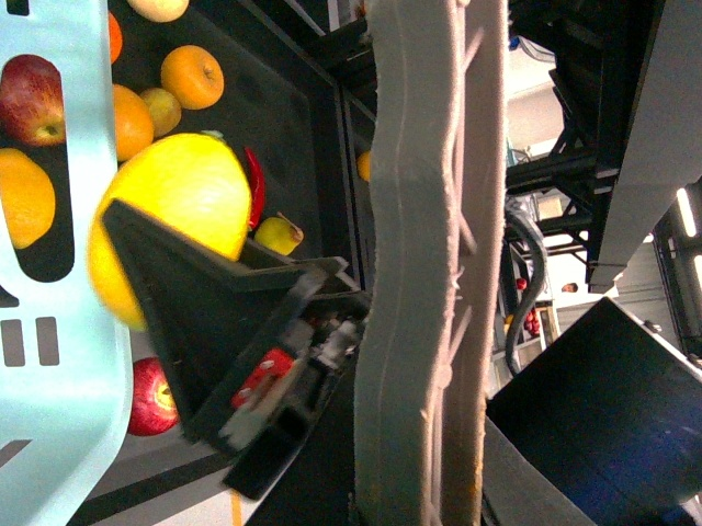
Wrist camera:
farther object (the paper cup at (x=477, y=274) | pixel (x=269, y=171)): no paper cup in view
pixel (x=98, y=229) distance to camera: 150 millimeters
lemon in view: yes
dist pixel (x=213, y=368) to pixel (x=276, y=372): 20 millimeters
